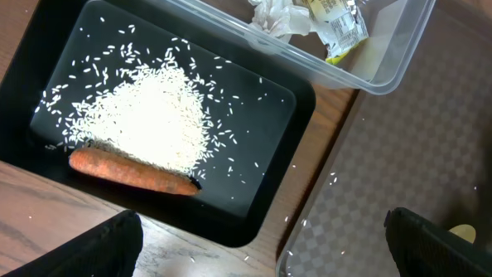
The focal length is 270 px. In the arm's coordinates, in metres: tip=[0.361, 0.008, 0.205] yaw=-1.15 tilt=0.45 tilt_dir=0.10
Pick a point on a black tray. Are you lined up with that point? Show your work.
Black tray: pixel (224, 218)
Going straight down, the gripper lands at: (232, 152)
Gap right in the image ≈ -0.009 m
Gap up in the image ≈ -0.075 m
Image right, in the arm's axes = (cos(yaw), sin(yaw)) = (cos(-1.15), sin(-1.15)) = (0.408, -0.913)
Image up, in the arm's axes = (-sin(yaw), cos(yaw)) = (0.913, 0.408)
Move = gap right × image right + gap up × image up = -0.009 × (0.408, -0.913) + (-0.075) × (0.913, 0.408) = (-0.072, -0.022) m
Goal = tip + move = (0.361, 0.008) + (-0.072, -0.022) = (0.289, -0.014) m
Length of the move = √((-0.072)² + (-0.022)²) = 0.075 m
Lined up (within 0.02 m)? 0.075 ≥ 0.02, so no
